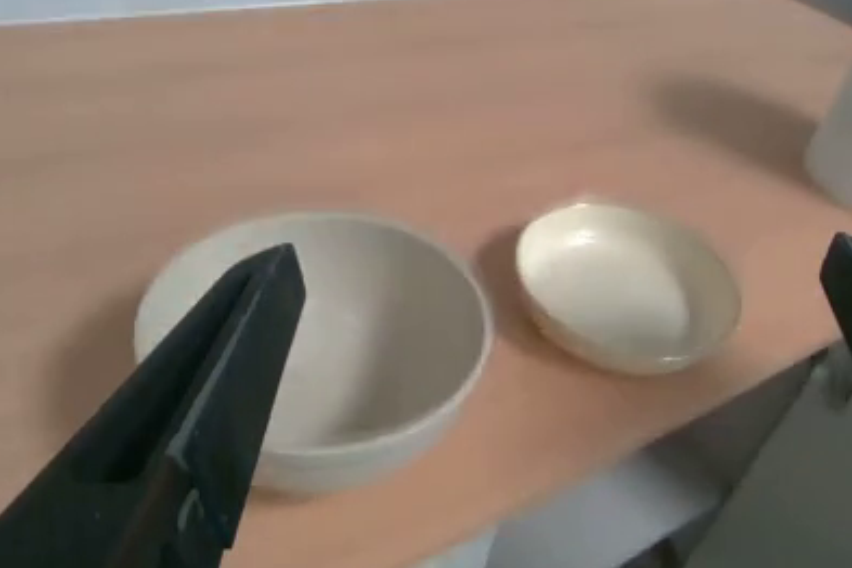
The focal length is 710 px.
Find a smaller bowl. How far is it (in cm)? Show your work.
Pixel: (629, 285)
Edges: (516, 254), (734, 326)
Apparent span = √((734 - 516)² + (326 - 254)²) = 230 px
Real span ≈ 13.8 cm
Depth = focal length × real span / apparent span = 710 × 13.8 / 230 = 42.6 cm
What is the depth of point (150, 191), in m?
0.449
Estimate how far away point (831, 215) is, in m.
0.571
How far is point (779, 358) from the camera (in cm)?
42.7
